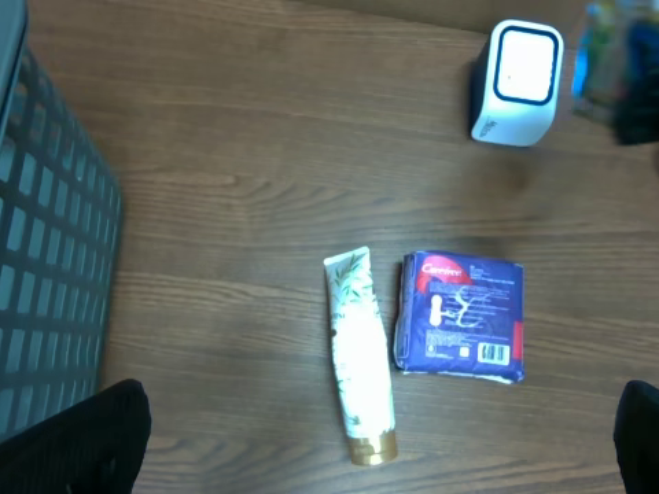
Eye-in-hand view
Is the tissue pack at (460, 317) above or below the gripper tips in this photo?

above

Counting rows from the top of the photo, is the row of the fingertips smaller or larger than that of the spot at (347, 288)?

larger

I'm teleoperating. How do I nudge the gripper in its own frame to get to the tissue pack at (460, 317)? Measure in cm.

right: 8.5 cm, then down: 19.0 cm, then forward: 30.5 cm

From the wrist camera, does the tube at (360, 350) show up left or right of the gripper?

left

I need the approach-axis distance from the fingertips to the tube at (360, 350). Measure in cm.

27.9 cm

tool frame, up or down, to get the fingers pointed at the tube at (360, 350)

down

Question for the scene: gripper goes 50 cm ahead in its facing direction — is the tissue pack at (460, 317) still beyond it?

no

